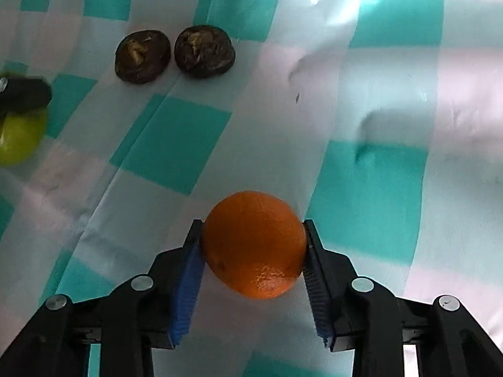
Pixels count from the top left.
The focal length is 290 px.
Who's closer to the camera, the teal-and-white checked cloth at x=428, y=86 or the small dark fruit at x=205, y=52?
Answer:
The teal-and-white checked cloth
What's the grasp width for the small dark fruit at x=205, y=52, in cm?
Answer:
3.5 centimetres
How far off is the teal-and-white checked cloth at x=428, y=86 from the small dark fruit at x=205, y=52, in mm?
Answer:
121 millimetres
